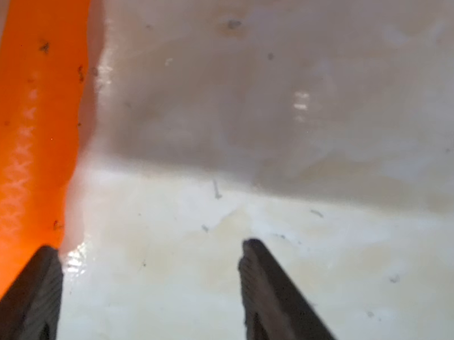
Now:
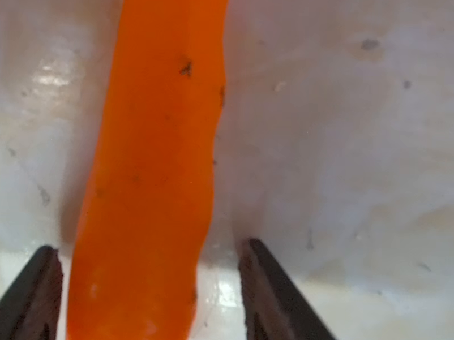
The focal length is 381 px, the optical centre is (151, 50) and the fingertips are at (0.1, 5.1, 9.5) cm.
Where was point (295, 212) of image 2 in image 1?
[200, 166]
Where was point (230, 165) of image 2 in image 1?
[138, 128]
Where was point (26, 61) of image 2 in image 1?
out of view
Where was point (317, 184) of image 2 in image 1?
[213, 143]
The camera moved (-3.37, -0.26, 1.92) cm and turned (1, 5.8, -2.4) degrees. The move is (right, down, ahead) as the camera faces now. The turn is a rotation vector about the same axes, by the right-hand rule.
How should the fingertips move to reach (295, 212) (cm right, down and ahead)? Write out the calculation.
Match in image 1: (200, 166)
Lens distortion: small
Without the rotation = (200, 166) rotated by (-1, -5.8, 2.4) degrees = (156, 174)
Disparity in x = 156 - 295 = -139 px
Pixels from centre = 156 - 151 = 5 px
Depth = (focal length · move right - pixels from centre · move ahead) / disparity = (381 · (-3.37) - 5 · 1.92) / (-139) = (-1283.97 - 9.6) / (-139) = -1293.57 / (-139) = 9.3 cm
Right of the camera ≈ 3.5 cm
Down from the camera ≈ 3.7 cm
Offset = (right, down, depth) - fingertips = (3.5, 3.7, 9.3) - (0.1, 5.1, 9.5) = (3.4, -1.4, -0.2) cm
If I closed now, would that point be between the fingertips? maybe
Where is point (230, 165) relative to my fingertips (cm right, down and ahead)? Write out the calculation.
Match in image 1: (138, 128)
Lens distortion: small
Without the rotation = (138, 128) rotated by (-1, -5.8, 2.4) degrees = (96, 134)
Disparity in x = 96 - 230 = -134 px
Pixels from centre = 96 - 151 = -55 px
Depth = (focal length · move right - pixels from centre · move ahead) / disparity = (381 · (-3.37) - (-55) · 1.92) / (-134) = (-1283.97 - (-105.6)) / (-134) = -1178.37 / (-134) = 8.8 cm
Right of the camera ≈ 1.8 cm
Down from the camera ≈ 2.4 cm
Offset = (right, down, depth) - fingertips = (1.8, 2.4, 8.8) - (0.1, 5.1, 9.5) = (1.7, -2.7, -0.7) cm
If I closed now, would that point be between the fingertips? no
